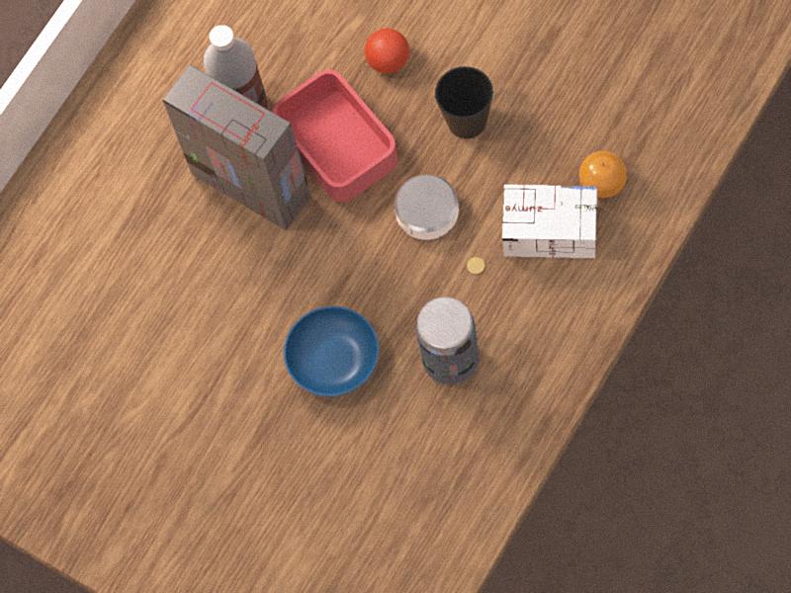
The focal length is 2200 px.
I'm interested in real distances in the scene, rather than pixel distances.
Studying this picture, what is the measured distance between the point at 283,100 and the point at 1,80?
1029 millimetres

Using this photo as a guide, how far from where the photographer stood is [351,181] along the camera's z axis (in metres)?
2.95

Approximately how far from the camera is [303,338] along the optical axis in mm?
2915

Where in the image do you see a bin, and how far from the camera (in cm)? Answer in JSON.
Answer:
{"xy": [337, 135], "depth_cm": 303.2}

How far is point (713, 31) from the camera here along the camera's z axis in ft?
10.00

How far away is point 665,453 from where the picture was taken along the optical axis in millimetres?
3527

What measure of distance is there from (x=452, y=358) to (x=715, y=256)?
97.9 cm

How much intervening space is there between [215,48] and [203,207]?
241 mm

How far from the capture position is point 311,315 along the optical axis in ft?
9.54

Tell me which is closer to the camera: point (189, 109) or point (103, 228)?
point (189, 109)

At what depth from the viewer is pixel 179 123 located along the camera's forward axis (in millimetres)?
2861

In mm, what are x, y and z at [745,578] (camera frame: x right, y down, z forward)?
(546, 441, 3441)

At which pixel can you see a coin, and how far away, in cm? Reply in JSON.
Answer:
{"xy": [476, 265], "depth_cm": 294.5}

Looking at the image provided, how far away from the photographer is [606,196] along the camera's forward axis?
9.647 feet

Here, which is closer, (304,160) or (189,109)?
(189,109)

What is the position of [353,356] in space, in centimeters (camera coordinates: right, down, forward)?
(-5.5, 7.9, 290.9)

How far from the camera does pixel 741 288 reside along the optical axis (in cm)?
362.1

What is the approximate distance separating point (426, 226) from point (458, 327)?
214 mm
